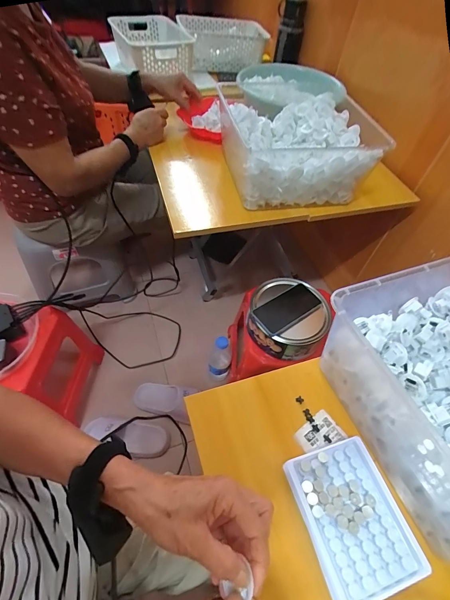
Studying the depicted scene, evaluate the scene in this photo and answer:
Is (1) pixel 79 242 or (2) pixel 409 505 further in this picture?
(1) pixel 79 242

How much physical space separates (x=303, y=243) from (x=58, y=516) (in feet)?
3.73

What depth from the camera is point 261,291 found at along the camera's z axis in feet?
2.47

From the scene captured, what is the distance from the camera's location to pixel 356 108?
0.69m

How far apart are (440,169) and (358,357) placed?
0.60 meters

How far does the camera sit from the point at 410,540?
0.31m

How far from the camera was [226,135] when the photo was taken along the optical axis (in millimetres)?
811

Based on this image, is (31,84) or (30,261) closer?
(31,84)

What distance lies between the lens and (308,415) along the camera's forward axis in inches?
15.85

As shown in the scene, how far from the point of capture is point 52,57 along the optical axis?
595 millimetres

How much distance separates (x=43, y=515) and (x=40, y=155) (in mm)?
548

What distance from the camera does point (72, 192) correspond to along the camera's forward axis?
63.0 cm

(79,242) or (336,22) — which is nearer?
(79,242)

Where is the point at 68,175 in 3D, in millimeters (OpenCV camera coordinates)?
(-302, -240, 586)

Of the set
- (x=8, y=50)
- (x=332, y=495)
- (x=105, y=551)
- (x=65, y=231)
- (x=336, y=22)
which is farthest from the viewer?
(x=336, y=22)

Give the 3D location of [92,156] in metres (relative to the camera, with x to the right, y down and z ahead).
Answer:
(-0.300, -0.324, 0.687)

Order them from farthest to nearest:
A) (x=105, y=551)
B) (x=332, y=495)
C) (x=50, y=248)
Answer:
(x=50, y=248), (x=332, y=495), (x=105, y=551)

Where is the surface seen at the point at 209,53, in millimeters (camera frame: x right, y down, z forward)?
(-63, -981, 1208)

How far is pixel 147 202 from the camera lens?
959 mm

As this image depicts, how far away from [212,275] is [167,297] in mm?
189

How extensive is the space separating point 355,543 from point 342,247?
1.08 metres

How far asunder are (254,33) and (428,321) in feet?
4.28

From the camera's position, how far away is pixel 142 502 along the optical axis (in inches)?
9.55
